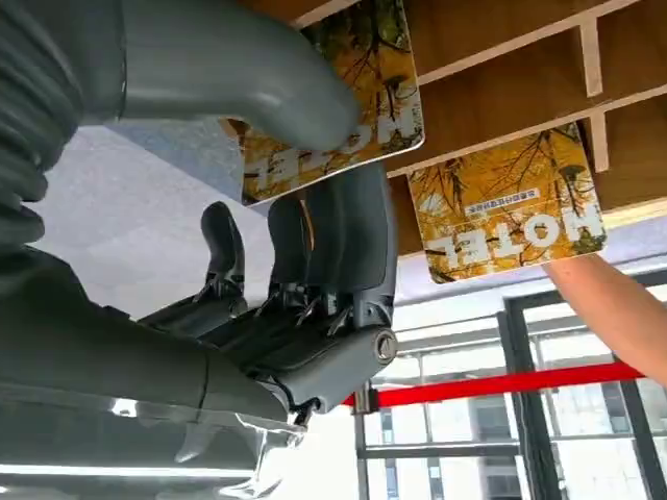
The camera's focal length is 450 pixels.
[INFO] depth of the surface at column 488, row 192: 0.13 metres
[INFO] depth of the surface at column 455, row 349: 2.47 metres
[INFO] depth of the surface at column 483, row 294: 2.47 metres
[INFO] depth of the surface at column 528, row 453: 2.21 metres
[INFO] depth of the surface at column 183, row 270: 2.08 metres
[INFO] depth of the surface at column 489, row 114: 0.12 metres
